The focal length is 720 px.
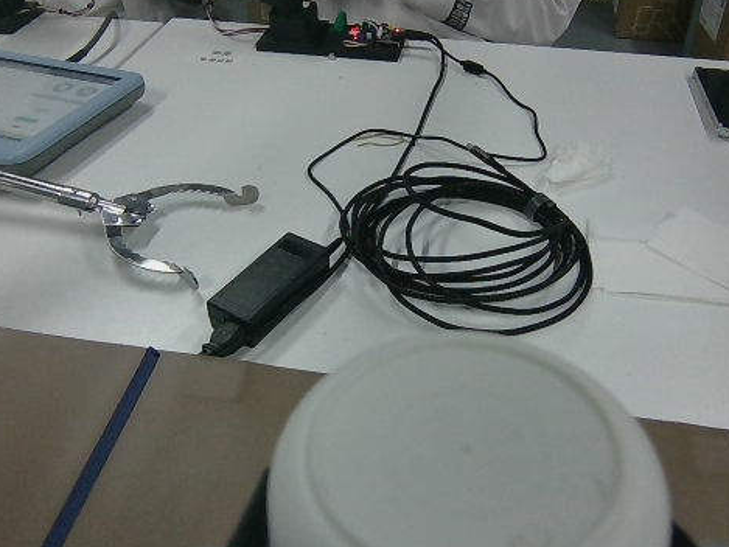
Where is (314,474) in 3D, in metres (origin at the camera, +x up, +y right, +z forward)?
(-0.031, -0.008, 0.114)

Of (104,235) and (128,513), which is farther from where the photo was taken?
(104,235)

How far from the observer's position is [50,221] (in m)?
0.71

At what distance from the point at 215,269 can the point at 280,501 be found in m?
0.55

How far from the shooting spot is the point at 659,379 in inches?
21.48

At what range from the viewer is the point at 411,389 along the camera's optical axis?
5.04 inches

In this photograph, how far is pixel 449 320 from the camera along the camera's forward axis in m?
0.59

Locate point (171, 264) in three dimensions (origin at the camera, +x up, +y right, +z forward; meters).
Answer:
(0.008, -0.167, 0.635)

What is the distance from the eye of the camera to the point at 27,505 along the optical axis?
39.5cm

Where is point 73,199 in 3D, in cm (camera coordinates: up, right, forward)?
(6.9, -27.2, 68.5)

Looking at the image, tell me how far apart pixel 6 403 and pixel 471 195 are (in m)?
0.45

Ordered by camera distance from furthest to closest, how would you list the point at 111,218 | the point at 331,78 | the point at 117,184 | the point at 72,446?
the point at 331,78 > the point at 117,184 > the point at 111,218 > the point at 72,446

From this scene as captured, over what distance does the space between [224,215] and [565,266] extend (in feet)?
1.07

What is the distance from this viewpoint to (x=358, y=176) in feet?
2.49

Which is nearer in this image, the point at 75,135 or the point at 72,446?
the point at 72,446

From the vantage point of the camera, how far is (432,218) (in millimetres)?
695

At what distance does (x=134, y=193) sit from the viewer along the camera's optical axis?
709 millimetres

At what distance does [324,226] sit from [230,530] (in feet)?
1.18

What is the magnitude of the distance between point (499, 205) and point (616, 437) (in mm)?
604

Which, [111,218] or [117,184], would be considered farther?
[117,184]

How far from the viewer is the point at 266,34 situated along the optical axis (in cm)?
99.2

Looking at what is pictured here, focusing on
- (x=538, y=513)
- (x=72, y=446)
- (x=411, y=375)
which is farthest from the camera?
(x=72, y=446)

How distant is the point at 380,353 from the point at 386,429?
1.8cm
